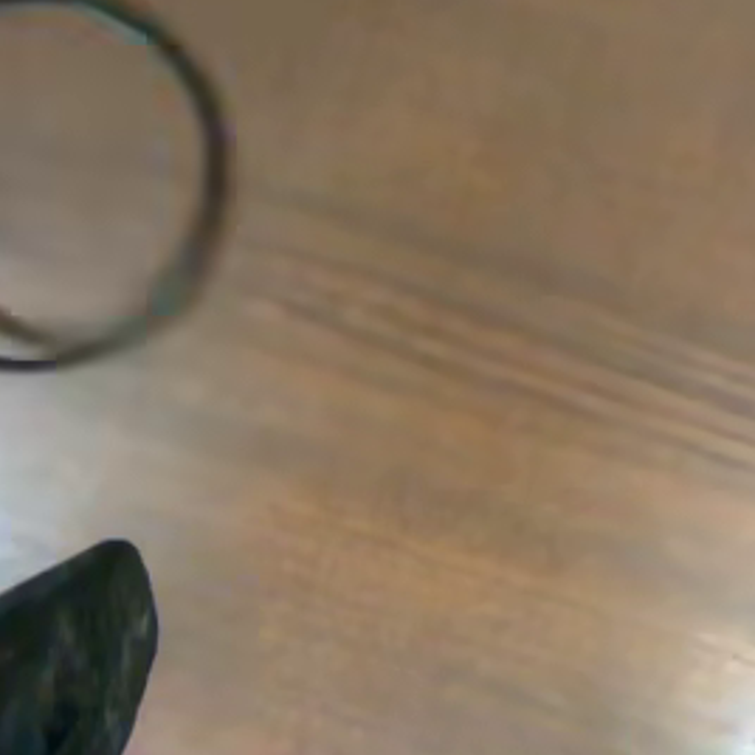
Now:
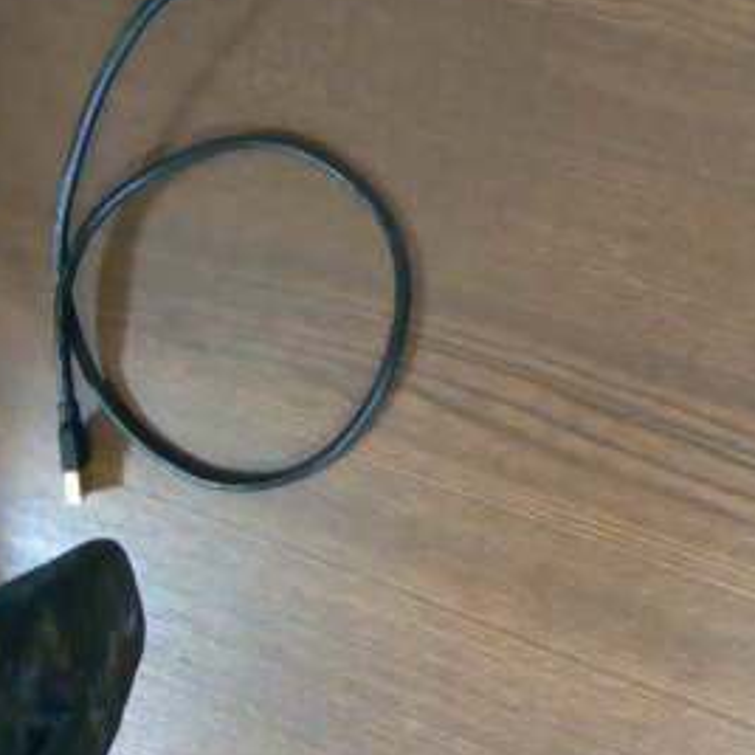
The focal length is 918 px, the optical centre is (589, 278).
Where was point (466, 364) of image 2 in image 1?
[310, 267]
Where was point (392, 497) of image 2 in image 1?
[241, 405]
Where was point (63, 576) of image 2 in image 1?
on the gripper
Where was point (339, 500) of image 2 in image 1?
[183, 409]
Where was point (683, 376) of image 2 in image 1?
[541, 276]
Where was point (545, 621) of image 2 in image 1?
[402, 524]
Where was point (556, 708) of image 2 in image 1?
[415, 610]
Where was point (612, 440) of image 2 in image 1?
[470, 342]
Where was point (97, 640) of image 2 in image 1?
on the gripper
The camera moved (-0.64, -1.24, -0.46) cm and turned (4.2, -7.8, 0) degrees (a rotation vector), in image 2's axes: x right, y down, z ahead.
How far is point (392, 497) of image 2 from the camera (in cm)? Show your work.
Same point in image 1: (241, 405)
Lens distortion: small
With the camera's turn undone = (241, 405) rotated by (-4.2, 7.8, 0) degrees = (374, 468)
Parallax in y = 468 − 497 = -29 px
Pixels from centre = 468 − 278 = 190 px
Depth = (focal length × move down − pixels from centre × move ahead) / parallax = (918 × (-1.24) − 190 × (-0.46)) / (-29) = (-1138.32 − (-87.4)) / (-29) = -1050.92 / (-29) = 36.2 cm
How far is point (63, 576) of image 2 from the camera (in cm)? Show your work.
Same point in image 1: it moves with the camera, so can't triangulate
Depth by eye ≈ 8.3 cm
